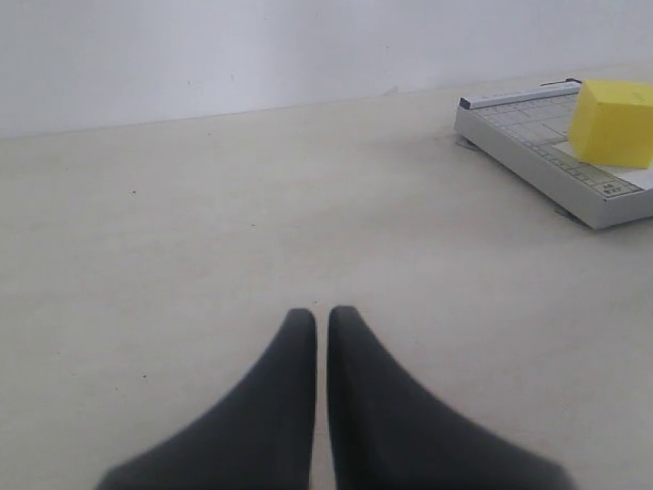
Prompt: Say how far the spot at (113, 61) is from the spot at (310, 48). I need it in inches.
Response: Just about 9.3 in.

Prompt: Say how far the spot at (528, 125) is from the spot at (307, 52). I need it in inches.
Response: Just about 11.2 in.

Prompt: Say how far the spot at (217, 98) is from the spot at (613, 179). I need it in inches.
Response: Just about 17.7 in.

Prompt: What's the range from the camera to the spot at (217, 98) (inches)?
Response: The camera is 25.4 in from the spot at (217, 98).

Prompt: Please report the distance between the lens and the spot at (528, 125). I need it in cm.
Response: I'd say 55.4 cm.

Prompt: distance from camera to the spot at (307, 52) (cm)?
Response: 64.8 cm.

